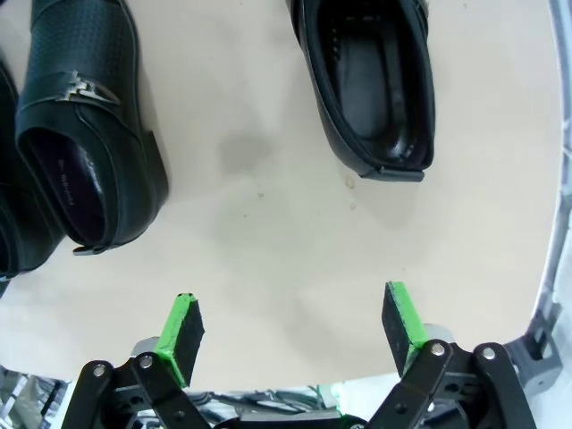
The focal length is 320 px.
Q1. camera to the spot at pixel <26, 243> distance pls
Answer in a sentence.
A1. The distance from the camera to the spot at pixel <26, 243> is 24.7 cm.

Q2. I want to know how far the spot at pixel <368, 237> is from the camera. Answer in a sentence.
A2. Relative to the camera, the spot at pixel <368, 237> sits at a depth of 29.2 cm.

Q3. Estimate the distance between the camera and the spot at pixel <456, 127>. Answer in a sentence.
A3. In this image, the depth of the spot at pixel <456, 127> is roughly 23.5 cm.

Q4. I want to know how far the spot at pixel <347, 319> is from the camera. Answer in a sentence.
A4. Measured from the camera, the spot at pixel <347, 319> is 34.5 cm away.

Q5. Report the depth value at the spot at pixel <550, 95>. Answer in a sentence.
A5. In camera coordinates, the spot at pixel <550, 95> has a depth of 20.6 cm.

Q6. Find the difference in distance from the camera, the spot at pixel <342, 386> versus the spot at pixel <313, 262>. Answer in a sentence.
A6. The spot at pixel <342, 386> sits deeper in the scene than the spot at pixel <313, 262>, by 29.0 cm.

